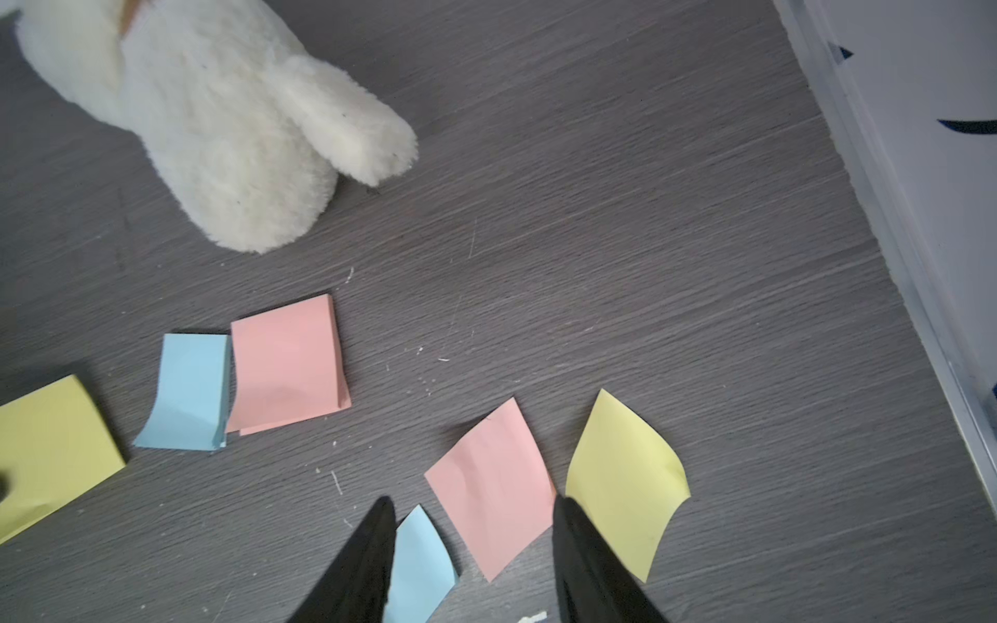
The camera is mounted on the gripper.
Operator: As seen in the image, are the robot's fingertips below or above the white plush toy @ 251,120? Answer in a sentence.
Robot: In the image, the robot's fingertips are below the white plush toy @ 251,120.
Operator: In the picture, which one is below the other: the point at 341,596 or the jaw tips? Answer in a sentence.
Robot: In the picture, the point at 341,596 is below the jaw tips.
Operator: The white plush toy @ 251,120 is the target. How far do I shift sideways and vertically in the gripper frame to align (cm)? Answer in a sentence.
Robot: The alignment correction needed for the white plush toy @ 251,120 in the end effector's frame is 11.1cm left and 9.1cm up.
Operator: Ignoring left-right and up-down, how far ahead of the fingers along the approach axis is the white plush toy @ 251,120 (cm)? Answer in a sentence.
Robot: The remaining forward travel before the fingers are even with the white plush toy @ 251,120 is 12.4cm.
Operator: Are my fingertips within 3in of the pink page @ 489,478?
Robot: no
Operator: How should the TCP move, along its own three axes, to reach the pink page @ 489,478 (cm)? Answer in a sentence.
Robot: The hand-frame displacement from the fingertips to the pink page @ 489,478 is 0.5cm right, 10.2cm down and 9.6cm forward.
